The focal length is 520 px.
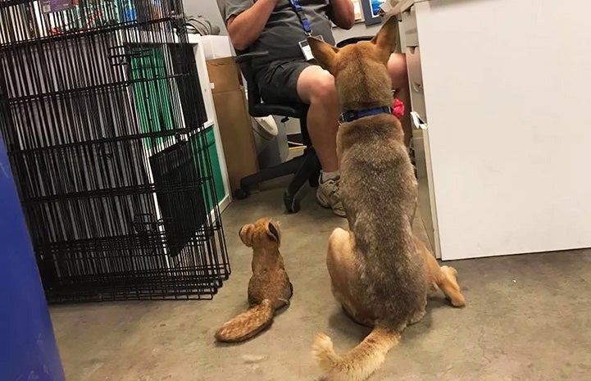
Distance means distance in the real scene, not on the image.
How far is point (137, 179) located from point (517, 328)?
1264 millimetres

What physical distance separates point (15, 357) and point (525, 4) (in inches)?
61.5

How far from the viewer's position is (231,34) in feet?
8.05

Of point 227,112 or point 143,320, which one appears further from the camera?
point 227,112

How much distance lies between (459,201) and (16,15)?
157cm

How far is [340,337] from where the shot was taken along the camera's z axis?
1.38 m

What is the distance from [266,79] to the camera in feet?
8.04

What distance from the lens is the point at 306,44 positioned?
2.40 meters

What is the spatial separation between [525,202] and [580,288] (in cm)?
31

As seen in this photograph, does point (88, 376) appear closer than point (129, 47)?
Yes

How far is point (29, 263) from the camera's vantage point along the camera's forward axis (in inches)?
43.2

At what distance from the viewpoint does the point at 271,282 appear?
156 centimetres

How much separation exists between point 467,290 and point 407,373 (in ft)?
1.39

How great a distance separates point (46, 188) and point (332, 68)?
3.64ft

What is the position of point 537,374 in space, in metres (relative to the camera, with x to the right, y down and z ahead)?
(0.52, 0.39, 1.12)

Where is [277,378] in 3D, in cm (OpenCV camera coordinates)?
(-4, 45, 125)

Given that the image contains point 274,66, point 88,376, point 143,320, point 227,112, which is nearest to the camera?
point 88,376

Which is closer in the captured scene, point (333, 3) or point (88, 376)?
point (88, 376)

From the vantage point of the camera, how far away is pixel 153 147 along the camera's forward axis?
1.77 m

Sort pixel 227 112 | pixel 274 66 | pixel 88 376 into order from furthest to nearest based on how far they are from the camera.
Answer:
pixel 227 112
pixel 274 66
pixel 88 376

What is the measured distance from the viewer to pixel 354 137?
1431 millimetres

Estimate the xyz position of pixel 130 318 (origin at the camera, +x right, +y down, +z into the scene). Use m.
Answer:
(-0.53, 0.41, 1.69)

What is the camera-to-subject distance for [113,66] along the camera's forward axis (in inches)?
67.5
